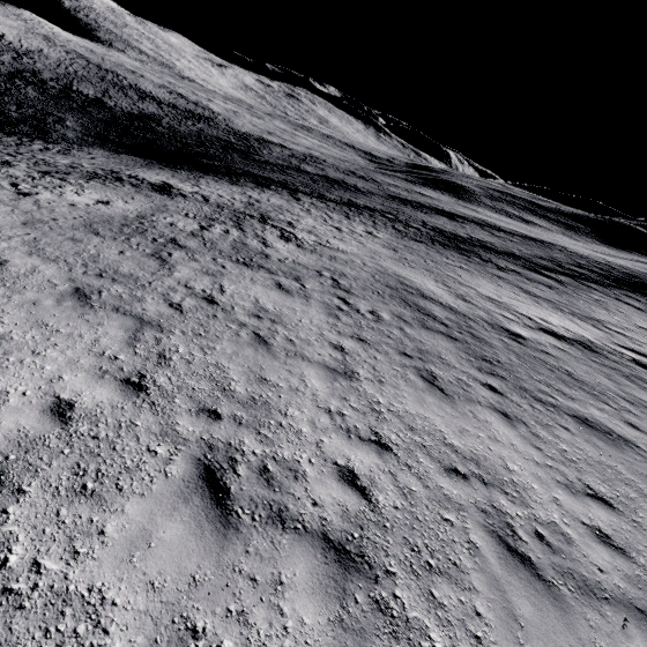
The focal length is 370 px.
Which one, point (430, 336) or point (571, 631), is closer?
point (571, 631)

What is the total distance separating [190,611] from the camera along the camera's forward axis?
3501mm

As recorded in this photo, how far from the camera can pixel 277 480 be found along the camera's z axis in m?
5.11

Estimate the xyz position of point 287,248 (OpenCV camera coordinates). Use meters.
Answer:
(-1.76, -3.62, 17.67)

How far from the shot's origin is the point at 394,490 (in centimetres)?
555

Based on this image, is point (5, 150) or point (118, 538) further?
point (5, 150)

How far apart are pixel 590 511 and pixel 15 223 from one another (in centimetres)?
1616

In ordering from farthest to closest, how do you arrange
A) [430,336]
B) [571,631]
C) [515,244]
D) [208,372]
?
[515,244]
[430,336]
[208,372]
[571,631]

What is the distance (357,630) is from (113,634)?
220cm

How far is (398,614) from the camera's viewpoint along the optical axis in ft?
13.2

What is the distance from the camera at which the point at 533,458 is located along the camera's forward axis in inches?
290

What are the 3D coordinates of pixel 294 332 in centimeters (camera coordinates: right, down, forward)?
(-75, 20, 947)

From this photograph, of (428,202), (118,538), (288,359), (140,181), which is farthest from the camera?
(428,202)

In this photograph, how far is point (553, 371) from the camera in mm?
12231

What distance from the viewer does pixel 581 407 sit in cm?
1023

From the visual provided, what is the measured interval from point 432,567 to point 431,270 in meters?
19.3

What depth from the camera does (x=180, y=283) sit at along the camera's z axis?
10350 millimetres

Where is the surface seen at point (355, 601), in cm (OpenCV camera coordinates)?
(33, 289, 401)

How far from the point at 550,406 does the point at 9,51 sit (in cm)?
10572

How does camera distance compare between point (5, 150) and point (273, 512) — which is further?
point (5, 150)

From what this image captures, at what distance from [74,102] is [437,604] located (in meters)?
82.2

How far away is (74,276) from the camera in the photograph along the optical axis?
895 centimetres

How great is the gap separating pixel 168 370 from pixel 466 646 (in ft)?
18.2
